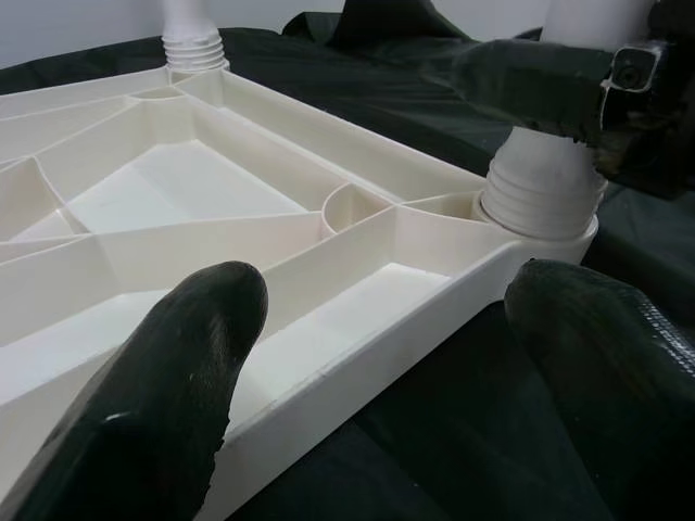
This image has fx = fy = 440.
What's the depth to the spot at x=148, y=73? Give it in mm. Return JSON.
Answer:
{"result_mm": 316}
In this picture, how far from the camera is the spot at x=358, y=202? Give it in mm. Return JSON.
Answer:
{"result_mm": 185}
What's the range from the camera to the spot at x=394, y=395? Give it in mm. Return JSON.
Answer:
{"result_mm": 147}
